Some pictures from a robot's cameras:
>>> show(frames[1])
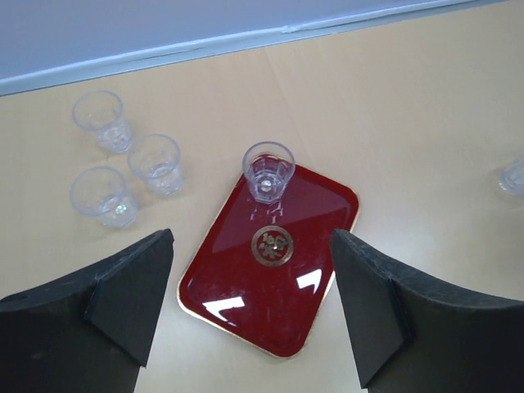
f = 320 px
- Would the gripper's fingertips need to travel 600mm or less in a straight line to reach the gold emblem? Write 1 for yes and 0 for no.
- 1
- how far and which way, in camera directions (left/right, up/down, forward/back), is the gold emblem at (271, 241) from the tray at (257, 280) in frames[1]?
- right by 19mm / up by 46mm / forward by 20mm
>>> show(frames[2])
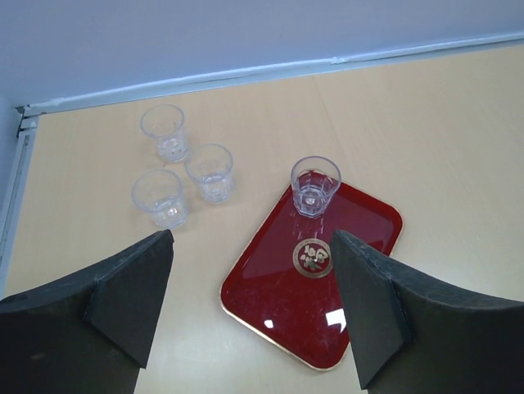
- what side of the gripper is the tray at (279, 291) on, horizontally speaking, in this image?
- right
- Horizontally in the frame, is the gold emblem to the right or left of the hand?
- right
